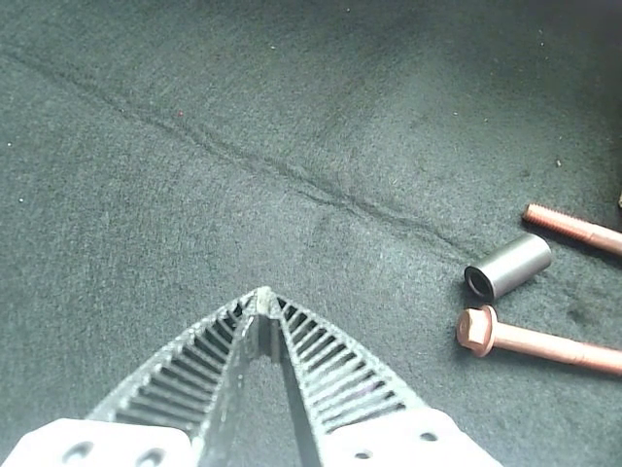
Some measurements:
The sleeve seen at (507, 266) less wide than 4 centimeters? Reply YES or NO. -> YES
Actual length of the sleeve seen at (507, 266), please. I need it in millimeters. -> about 37 millimeters
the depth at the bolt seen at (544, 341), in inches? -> about 6.8 inches
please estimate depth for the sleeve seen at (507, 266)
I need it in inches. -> about 7.2 inches
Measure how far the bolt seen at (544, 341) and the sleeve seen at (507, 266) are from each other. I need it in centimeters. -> about 3.2 centimeters
